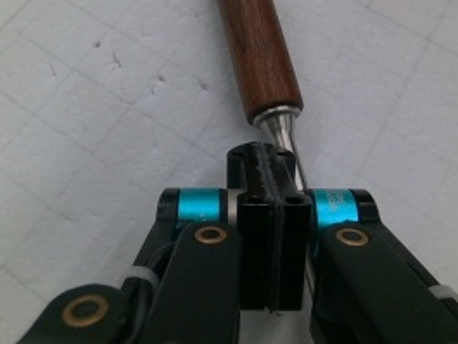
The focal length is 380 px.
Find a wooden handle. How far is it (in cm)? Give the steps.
Pixel: (253, 31)
Edge pixels: (227, 37), (279, 24)
Size in pixels = sqrt((279 - 227)^2 + (37 - 24)^2) = 54 px
True size: about 1.6 cm
Distance = focal length * true size / size in pixels = 380 * 1.6 / 54 = 11.3 cm
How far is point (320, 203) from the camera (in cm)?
7.5
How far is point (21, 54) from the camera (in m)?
0.124
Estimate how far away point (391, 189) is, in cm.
11.4
